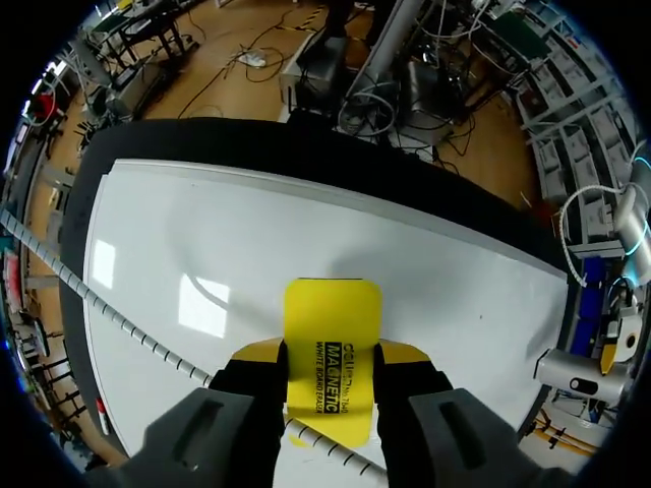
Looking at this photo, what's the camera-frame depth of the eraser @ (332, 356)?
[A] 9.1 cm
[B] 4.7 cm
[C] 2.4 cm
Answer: [A] 9.1 cm
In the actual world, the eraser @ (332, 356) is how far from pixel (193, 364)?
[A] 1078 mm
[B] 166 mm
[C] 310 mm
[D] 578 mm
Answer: [B] 166 mm
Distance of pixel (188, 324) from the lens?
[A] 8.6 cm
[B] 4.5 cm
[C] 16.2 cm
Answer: [C] 16.2 cm
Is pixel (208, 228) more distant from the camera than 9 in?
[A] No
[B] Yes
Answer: [A] No
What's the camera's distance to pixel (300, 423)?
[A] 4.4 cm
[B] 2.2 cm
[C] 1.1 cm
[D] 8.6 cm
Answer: [D] 8.6 cm
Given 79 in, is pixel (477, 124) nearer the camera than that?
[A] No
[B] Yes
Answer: [B] Yes
